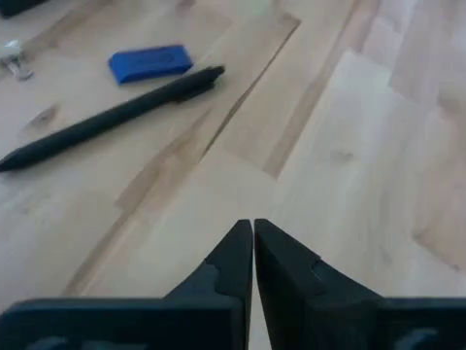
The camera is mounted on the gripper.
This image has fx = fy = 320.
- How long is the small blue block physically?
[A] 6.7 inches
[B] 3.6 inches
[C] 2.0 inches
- C
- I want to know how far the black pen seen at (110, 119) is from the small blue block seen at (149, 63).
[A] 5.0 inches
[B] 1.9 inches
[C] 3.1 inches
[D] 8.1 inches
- B
